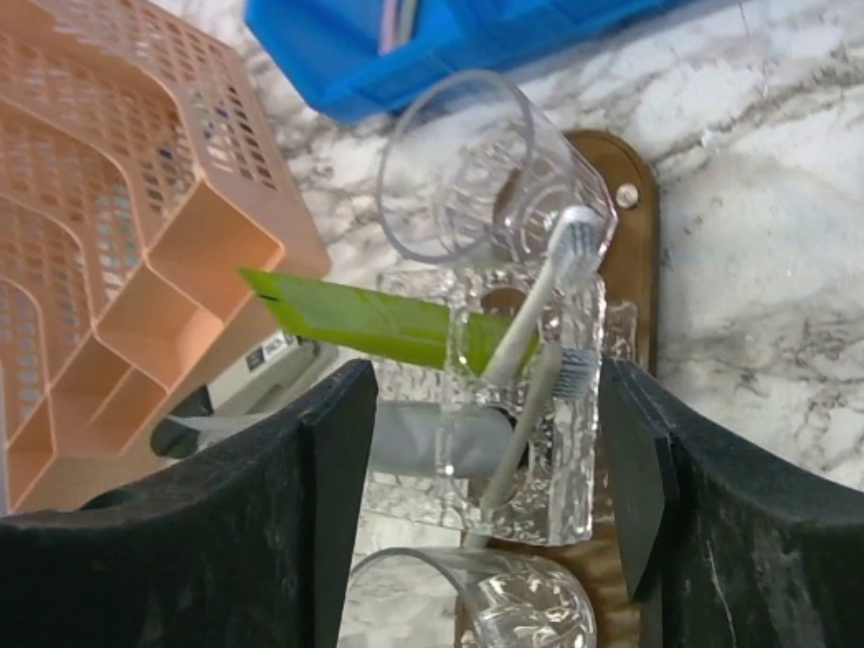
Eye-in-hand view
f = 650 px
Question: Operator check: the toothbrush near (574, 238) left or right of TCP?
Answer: Pretty sure it's right.

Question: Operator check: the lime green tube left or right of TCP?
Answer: Pretty sure it's left.

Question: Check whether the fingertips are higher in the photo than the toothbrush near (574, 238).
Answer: No.

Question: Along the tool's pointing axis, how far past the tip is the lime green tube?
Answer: 0.061 m forward.

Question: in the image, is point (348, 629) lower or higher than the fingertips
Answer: Point (348, 629) is lower in the image.

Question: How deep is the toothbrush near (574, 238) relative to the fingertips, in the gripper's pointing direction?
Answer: The toothbrush near (574, 238) is 0.046 m ahead.

